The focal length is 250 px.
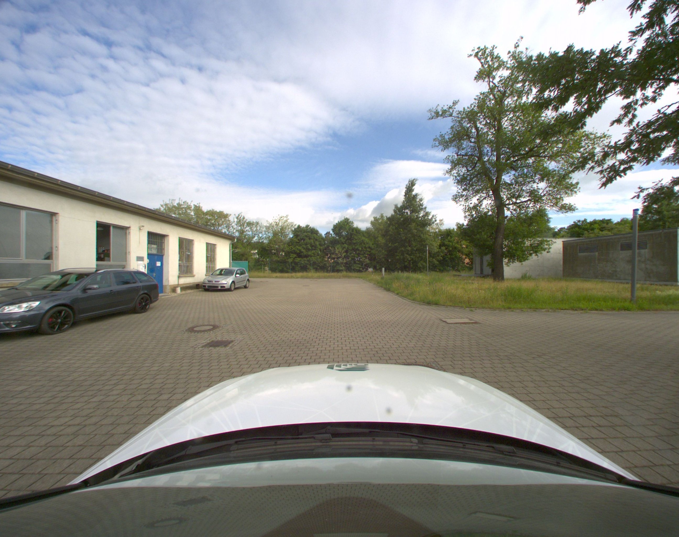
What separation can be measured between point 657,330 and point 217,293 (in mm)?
16597

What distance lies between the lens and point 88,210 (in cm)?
956

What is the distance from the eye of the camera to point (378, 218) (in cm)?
5142

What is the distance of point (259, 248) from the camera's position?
176 feet

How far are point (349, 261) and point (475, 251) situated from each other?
1171 inches

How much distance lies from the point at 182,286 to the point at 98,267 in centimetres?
728

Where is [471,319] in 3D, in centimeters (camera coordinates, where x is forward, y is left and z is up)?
(704, -353, -143)

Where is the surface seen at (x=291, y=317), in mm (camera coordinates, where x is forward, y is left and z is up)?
(7878, 1623, -1553)

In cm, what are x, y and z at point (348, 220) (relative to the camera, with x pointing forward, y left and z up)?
(5140, -78, 931)

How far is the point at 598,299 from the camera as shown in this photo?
9288 millimetres

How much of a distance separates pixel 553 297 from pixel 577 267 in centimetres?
2110

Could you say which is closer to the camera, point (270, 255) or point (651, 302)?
point (651, 302)

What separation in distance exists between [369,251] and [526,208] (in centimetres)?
3453

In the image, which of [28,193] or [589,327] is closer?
[589,327]

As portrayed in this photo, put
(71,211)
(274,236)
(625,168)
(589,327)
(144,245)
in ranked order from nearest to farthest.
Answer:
(625,168) < (589,327) < (71,211) < (144,245) < (274,236)

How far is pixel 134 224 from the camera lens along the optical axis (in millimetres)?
11670

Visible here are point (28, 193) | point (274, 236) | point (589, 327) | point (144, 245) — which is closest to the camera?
point (589, 327)

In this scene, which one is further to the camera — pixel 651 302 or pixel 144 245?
pixel 144 245

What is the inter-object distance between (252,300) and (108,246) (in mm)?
7264

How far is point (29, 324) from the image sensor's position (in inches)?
214

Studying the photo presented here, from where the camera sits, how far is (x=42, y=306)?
5.64 m

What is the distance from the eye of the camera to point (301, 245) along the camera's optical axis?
49.4 m

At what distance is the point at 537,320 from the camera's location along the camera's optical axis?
684 centimetres
